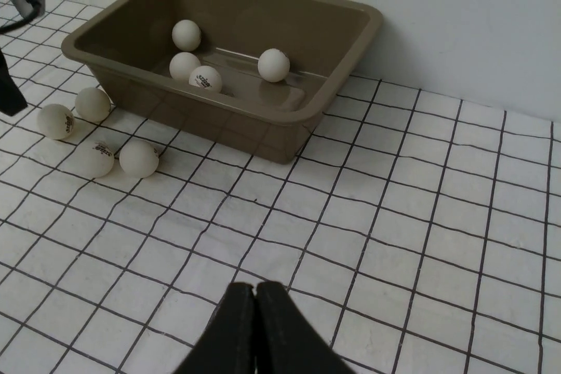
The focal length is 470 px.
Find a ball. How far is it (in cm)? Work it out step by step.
Position in the image: (54, 116)
Endpoints: (55, 104), (55, 139)
Span in pixels = 139 − 104 = 35 px
True span ≈ 4.1 cm
Depth = focal length × true span / span in pixels = 470 × 4.1 / 35 = 55.1 cm
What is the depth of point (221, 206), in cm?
48.2
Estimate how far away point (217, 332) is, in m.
0.090
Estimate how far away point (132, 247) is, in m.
0.454
